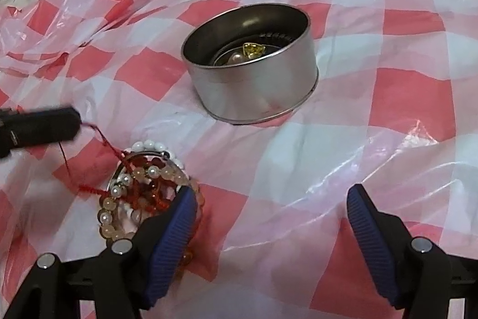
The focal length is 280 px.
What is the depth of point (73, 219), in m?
0.151
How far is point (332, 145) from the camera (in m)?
0.157
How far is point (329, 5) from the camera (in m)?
0.269
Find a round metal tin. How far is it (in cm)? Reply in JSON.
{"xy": [251, 85], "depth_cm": 17.4}
